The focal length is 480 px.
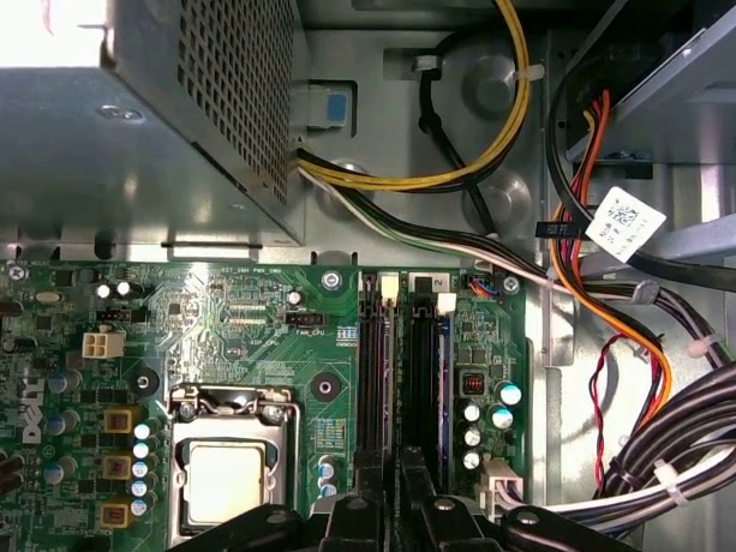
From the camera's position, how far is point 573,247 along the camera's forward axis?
0.165m

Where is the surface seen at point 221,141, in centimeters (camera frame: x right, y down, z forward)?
(-3.0, -2.8, 9.8)

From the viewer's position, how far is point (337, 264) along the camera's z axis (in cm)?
20.4

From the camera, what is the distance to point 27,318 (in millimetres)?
195

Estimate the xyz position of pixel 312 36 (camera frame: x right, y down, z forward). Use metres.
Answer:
(-0.025, -0.108, 0.215)

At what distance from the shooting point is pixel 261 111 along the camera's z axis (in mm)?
132

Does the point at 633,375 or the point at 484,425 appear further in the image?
the point at 633,375

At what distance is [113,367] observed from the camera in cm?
19.3

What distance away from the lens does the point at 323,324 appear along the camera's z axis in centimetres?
19.1

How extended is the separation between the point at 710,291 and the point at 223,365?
0.212 meters

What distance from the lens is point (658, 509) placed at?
123 mm

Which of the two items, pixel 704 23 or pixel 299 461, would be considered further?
pixel 299 461

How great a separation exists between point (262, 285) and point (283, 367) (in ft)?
0.114

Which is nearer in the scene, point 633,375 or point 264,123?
point 264,123

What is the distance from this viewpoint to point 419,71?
0.210m

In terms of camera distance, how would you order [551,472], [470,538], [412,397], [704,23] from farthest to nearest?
[551,472], [412,397], [704,23], [470,538]

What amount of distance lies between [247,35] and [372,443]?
0.134 metres

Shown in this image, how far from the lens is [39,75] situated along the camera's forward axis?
0.188ft

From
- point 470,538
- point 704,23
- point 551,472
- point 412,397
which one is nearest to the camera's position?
point 470,538

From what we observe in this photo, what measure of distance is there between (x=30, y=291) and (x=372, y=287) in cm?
14.4

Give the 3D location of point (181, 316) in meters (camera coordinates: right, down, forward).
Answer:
(-0.076, 0.017, 0.194)

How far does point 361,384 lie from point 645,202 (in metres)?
0.141

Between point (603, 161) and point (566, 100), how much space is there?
0.031 meters
